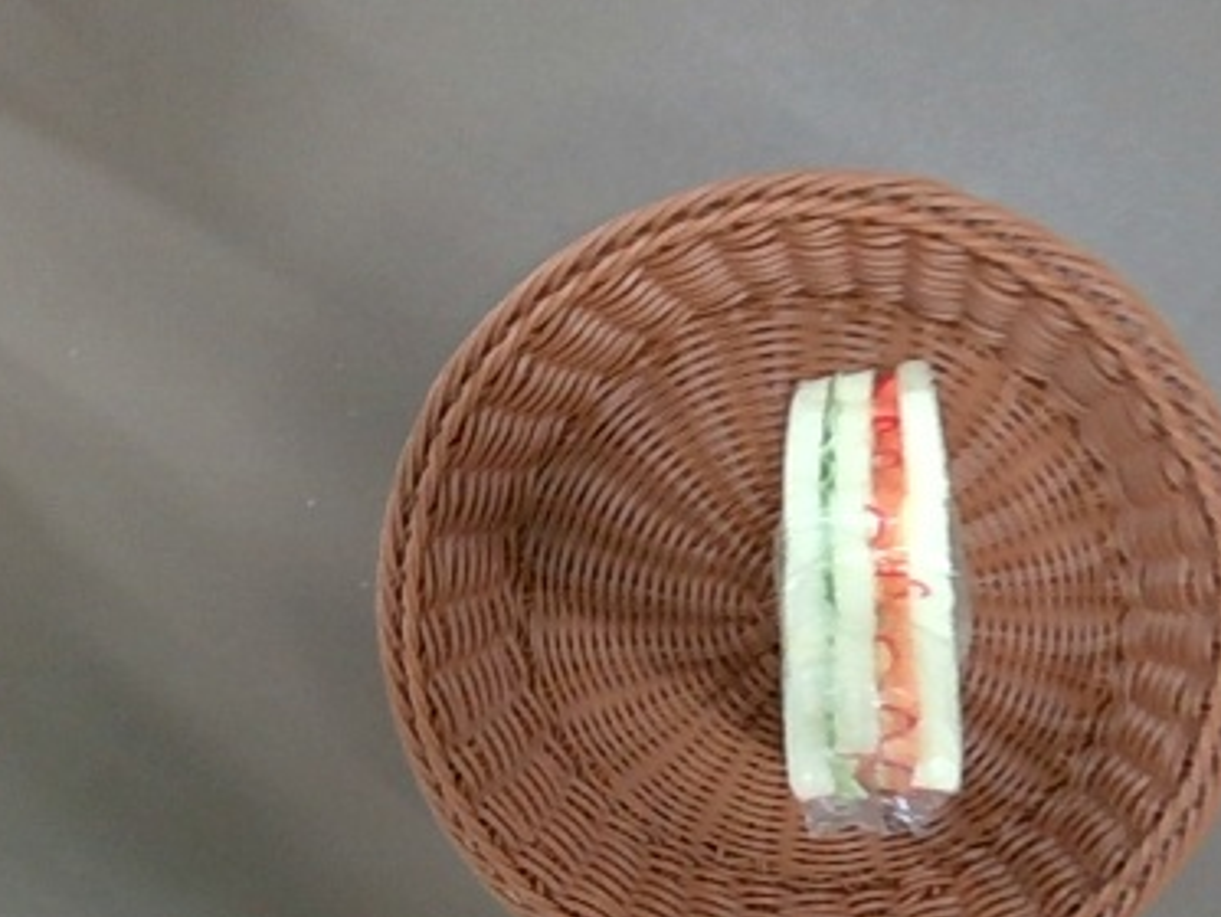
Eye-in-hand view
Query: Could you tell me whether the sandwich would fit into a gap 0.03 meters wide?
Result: No.
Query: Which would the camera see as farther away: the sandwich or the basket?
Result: For the sandwich versus the basket, the deeper object is the basket.
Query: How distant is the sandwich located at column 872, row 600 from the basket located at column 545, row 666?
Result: The actual distance between the basket and the sandwich is close to 0.154 meters.
